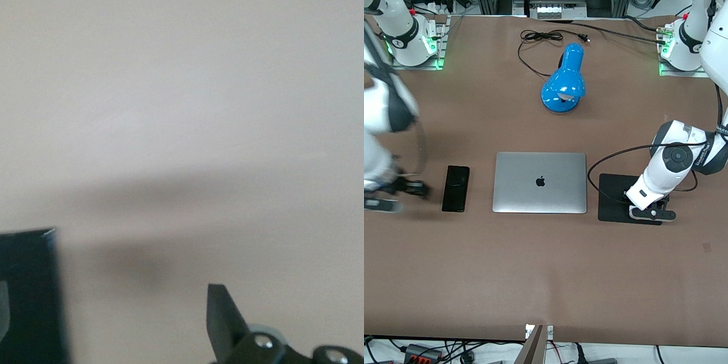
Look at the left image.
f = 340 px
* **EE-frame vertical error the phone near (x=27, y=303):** down: 8.3 cm
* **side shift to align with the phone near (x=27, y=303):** left: 8.6 cm
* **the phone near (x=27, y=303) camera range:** 31.4 cm
